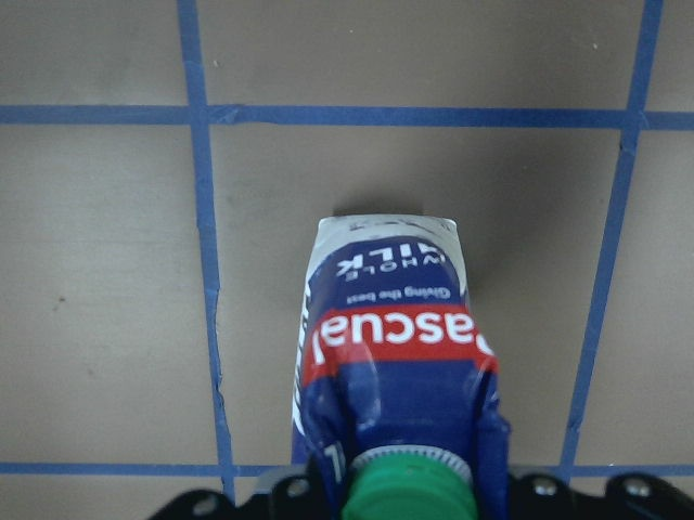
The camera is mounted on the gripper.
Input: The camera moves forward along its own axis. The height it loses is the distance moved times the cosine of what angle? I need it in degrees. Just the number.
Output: 20
